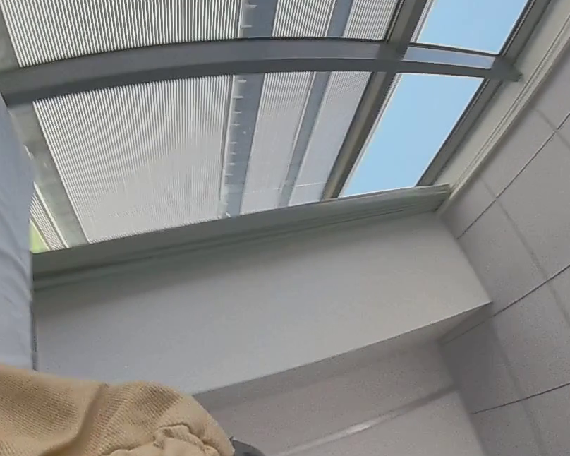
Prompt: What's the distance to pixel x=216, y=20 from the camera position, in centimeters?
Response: 126.3

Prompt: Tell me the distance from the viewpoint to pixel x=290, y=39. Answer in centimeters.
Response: 146.3

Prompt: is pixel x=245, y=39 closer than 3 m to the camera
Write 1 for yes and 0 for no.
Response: 1

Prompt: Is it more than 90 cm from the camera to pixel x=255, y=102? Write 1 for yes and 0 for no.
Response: 1

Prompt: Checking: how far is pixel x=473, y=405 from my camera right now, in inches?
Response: 104.7

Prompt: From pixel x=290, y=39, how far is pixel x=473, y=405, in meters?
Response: 2.917

